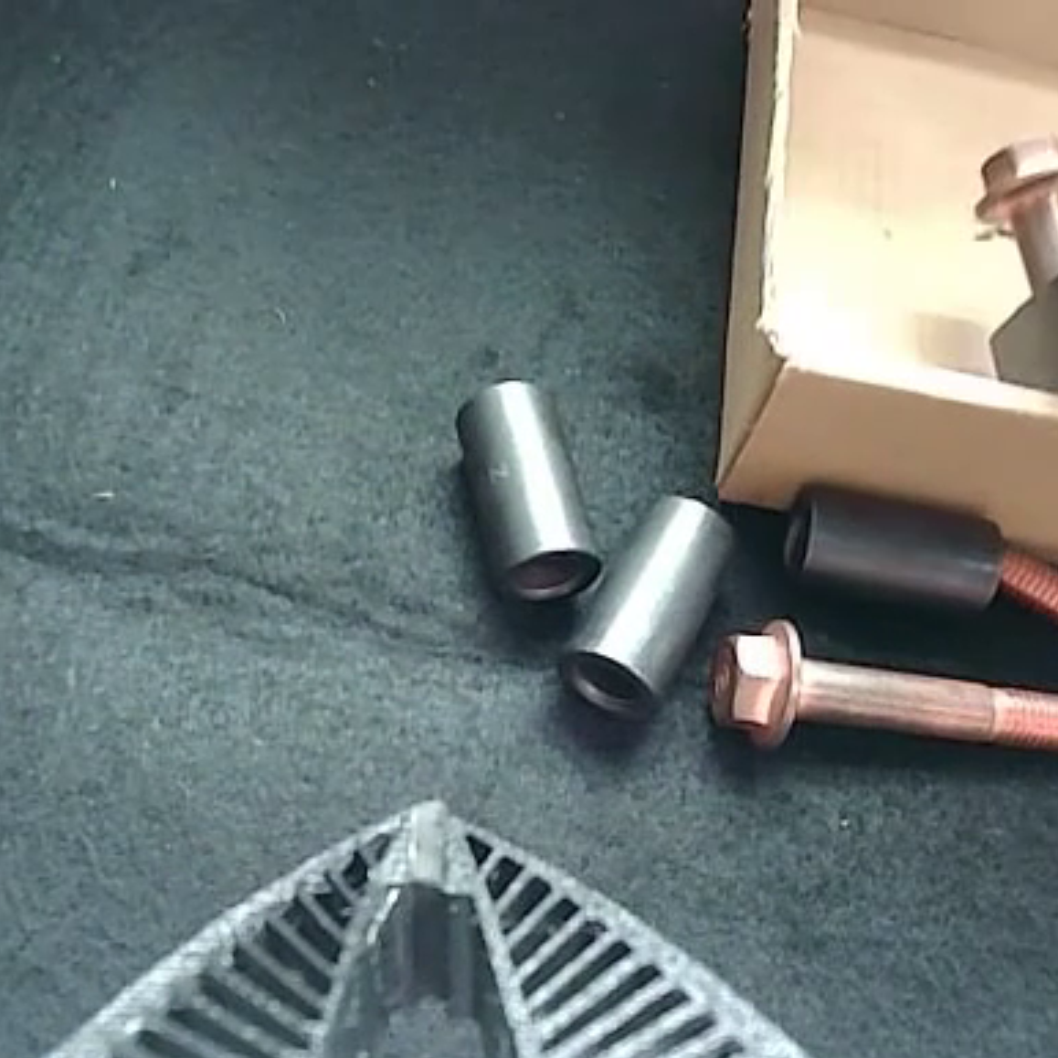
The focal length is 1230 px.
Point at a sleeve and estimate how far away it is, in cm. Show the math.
Location: (894, 549)
Edge pixels: (787, 530), (1001, 569)
Apparent size = √((1001 − 787)² + (569 − 530)²) = 218 px
True size ≈ 3.4 cm
Distance from the camera = focal length × true size / apparent size = 1230 × 3.4 / 218 = 19.2 cm
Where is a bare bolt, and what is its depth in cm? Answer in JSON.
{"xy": [927, 703], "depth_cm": 18.9}
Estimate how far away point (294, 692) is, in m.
0.183
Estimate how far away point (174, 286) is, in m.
0.212
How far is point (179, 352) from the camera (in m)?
0.206
